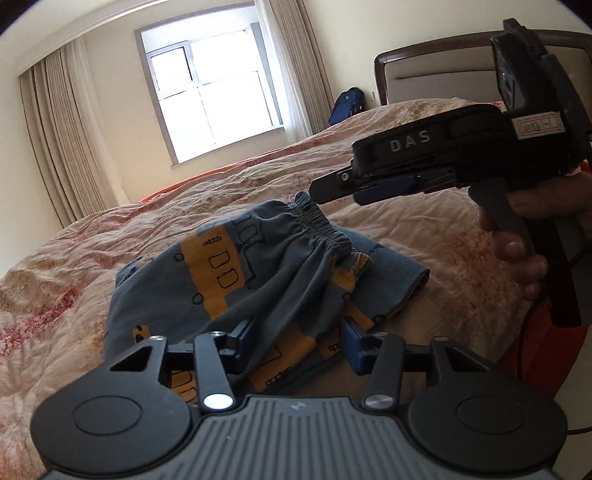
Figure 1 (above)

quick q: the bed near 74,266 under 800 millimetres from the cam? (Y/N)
Y
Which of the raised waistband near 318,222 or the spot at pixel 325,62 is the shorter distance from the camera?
raised waistband near 318,222
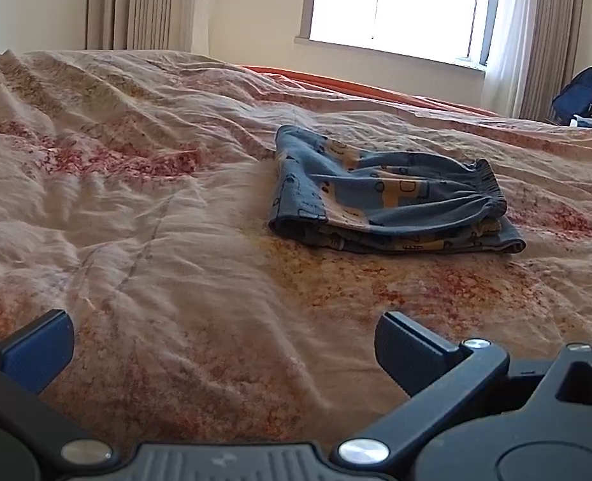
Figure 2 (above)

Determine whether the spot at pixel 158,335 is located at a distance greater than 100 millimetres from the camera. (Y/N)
Y
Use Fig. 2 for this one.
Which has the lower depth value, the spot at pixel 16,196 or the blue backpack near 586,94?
spot at pixel 16,196
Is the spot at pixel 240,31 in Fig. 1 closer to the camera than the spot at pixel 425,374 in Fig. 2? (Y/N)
N
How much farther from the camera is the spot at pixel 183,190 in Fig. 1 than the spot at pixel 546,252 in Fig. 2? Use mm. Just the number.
224
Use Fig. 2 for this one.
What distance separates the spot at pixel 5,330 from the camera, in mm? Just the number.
228
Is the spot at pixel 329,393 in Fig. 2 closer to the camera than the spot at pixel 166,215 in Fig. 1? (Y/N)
Y
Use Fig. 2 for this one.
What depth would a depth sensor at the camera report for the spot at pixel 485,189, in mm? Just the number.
432
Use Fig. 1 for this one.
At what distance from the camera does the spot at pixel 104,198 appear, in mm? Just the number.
2079
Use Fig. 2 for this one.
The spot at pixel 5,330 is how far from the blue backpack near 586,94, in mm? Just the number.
2894
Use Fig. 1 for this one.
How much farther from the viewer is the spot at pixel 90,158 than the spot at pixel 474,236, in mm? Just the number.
1677
